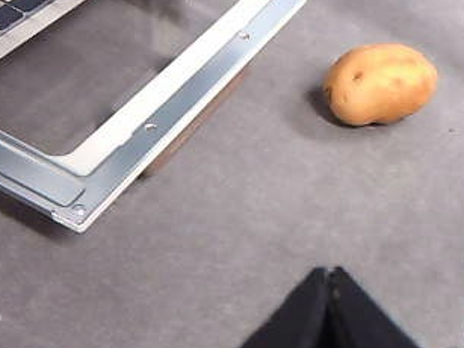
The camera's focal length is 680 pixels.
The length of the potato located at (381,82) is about 8.9cm.
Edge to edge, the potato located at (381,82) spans 6.1cm.
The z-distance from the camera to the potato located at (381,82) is 52.1cm.
